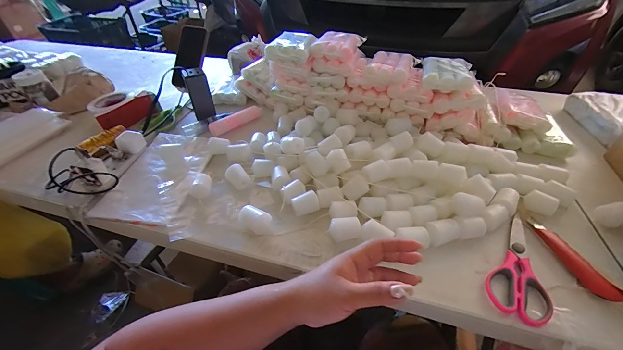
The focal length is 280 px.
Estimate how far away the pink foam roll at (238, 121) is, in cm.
70.8
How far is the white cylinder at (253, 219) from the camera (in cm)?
46.5
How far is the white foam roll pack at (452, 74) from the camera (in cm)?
62.5
